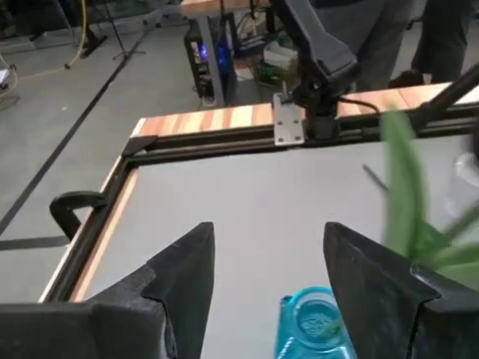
Relative to the gripper, the blue vase is on the right.
the depth move for the blue vase to reach the long leaf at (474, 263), relative to the camera, is closer
In image terms, the vertical direction the long leaf must move to reach the blue vase is down.
The side of the image the blue vase must move toward to reach the long leaf is the right.
